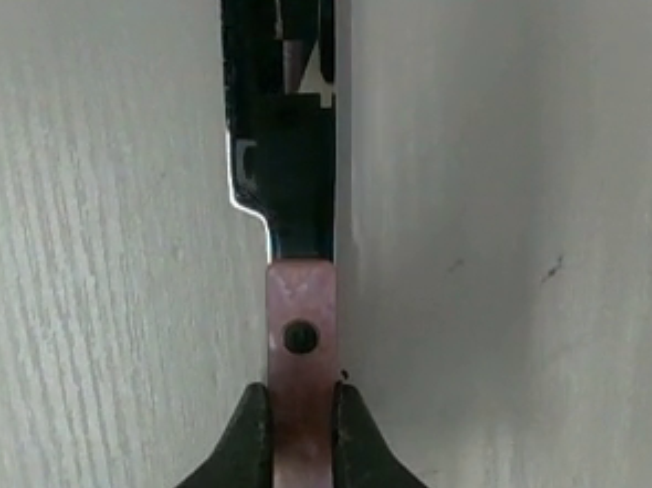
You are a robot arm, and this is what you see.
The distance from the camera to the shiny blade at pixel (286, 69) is 5.2 inches.
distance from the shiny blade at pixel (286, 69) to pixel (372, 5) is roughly 0.6 inches
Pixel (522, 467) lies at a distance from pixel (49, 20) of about 4.3 inches.
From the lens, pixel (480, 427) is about 5.9 inches away.
